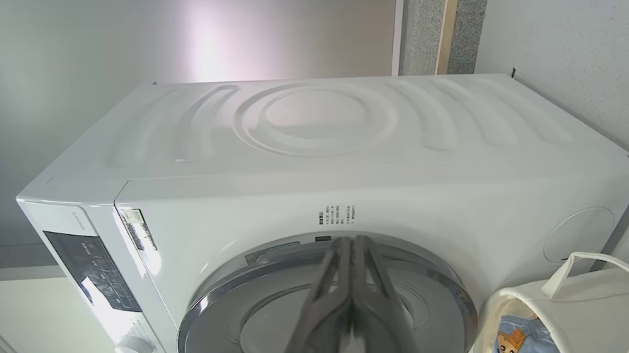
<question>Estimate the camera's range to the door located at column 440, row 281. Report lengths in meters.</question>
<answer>about 0.469 m</answer>
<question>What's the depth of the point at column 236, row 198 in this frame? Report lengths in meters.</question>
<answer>about 0.437 m</answer>
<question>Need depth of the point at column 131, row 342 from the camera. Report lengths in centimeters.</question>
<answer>about 58.5 cm</answer>
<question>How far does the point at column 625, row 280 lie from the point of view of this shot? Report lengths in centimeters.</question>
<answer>about 43.7 cm</answer>
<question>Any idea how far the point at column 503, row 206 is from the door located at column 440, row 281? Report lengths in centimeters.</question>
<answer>about 13.7 cm</answer>
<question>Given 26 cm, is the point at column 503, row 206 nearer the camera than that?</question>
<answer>nope</answer>
